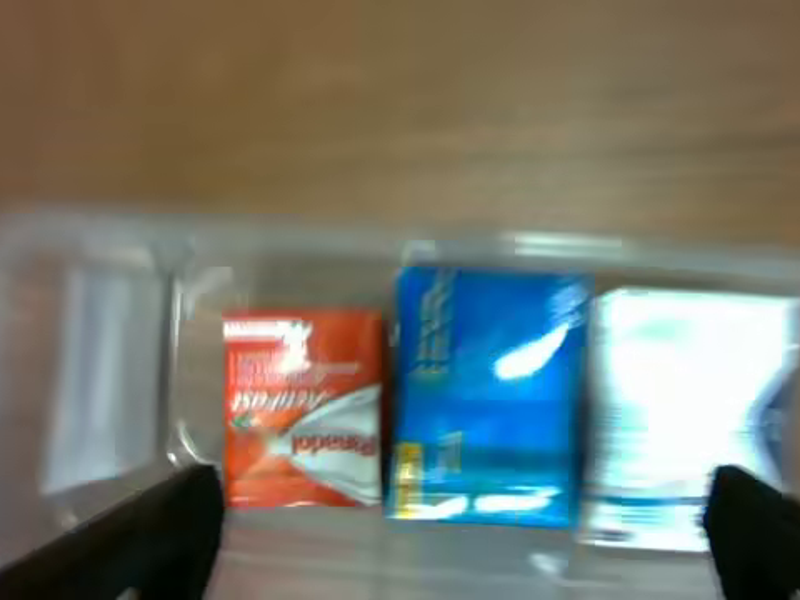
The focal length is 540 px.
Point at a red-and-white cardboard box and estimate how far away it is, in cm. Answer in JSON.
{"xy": [304, 409], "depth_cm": 23.2}
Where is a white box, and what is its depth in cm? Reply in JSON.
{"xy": [687, 409], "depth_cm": 22.1}
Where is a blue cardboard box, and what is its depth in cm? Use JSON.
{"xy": [487, 400], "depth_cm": 23.2}
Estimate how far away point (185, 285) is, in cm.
27.2
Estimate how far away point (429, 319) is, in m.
0.235
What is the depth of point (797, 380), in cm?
26.6
